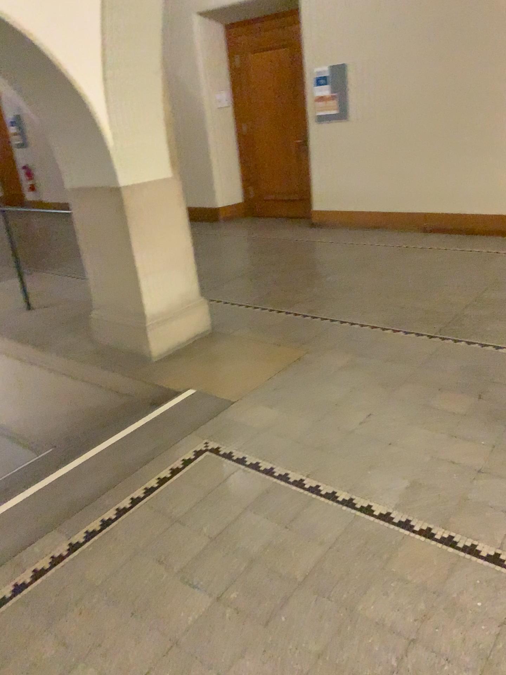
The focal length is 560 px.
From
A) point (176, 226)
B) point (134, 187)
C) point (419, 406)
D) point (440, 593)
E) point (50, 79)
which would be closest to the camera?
point (440, 593)

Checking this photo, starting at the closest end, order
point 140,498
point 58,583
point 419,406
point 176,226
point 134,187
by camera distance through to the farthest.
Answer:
point 58,583 → point 140,498 → point 419,406 → point 134,187 → point 176,226

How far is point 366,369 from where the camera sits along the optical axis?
10.9 feet

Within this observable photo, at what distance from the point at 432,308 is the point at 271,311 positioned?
3.99 feet

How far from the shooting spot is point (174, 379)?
350 centimetres

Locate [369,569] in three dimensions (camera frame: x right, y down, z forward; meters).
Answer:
(0.40, 0.82, 1.92)

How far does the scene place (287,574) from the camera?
6.37 feet

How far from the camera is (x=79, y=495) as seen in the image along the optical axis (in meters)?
2.47

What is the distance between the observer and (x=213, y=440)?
9.16 feet

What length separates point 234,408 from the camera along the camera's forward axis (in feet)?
10.0

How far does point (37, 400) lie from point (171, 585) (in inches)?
123

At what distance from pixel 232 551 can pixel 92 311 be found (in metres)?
2.48

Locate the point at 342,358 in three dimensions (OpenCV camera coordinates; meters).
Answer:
(0.57, 0.18, 3.48)

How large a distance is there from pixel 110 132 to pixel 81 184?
0.44m

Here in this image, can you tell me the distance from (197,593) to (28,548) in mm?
742

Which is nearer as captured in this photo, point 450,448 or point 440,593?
point 440,593

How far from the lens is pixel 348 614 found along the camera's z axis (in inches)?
69.7

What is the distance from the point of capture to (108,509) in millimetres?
2377

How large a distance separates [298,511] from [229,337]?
1920 mm

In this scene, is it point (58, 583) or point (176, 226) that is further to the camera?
point (176, 226)

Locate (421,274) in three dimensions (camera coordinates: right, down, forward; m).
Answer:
(1.50, -0.49, 4.93)

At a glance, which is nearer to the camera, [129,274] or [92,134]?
[92,134]

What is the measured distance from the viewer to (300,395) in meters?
3.12
